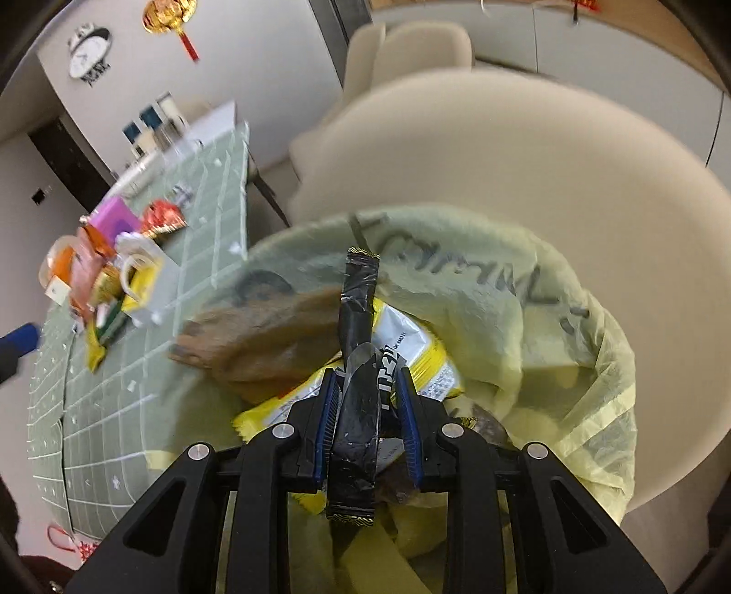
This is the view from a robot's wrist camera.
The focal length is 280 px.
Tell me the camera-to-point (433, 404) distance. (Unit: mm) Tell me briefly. Estimated at 92 millimeters.
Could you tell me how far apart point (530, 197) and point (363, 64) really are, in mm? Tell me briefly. Best guess: 1140 millimeters.
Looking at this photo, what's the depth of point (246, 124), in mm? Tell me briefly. Approximately 478 millimeters.
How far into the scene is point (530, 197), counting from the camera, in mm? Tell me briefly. 111 millimeters or so.
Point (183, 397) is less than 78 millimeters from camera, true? No.
